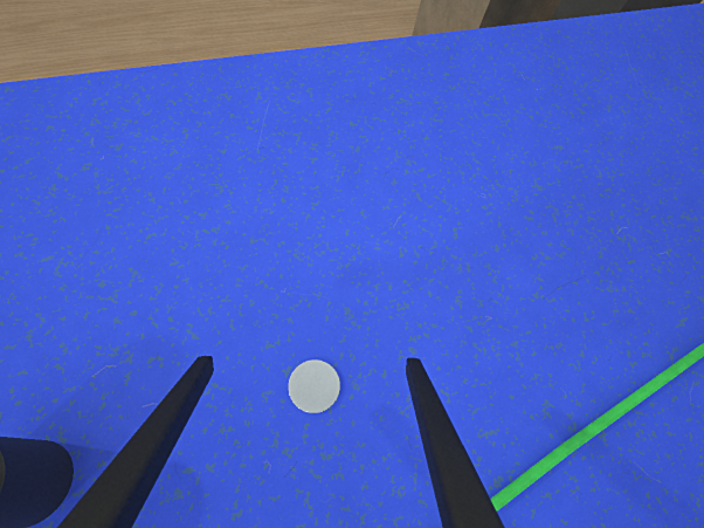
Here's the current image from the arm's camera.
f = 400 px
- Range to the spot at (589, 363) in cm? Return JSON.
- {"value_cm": 19.1}
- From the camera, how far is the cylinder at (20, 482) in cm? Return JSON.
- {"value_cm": 12.0}
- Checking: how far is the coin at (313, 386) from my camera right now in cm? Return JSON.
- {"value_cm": 17.0}
